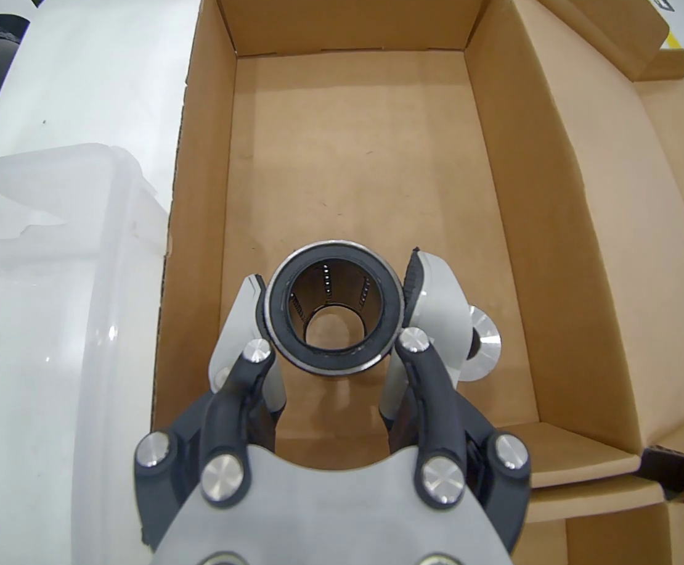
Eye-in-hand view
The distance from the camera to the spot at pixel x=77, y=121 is 24.1 centimetres.
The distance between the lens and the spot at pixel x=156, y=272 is 13.6 centimetres.
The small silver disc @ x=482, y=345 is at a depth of 14.1 centimetres.
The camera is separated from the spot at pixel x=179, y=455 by 6.9 centimetres.
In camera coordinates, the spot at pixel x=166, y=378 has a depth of 13.3 centimetres.
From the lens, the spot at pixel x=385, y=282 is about 11.2 centimetres away.
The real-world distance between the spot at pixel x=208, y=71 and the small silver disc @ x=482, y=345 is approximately 24.1 centimetres.
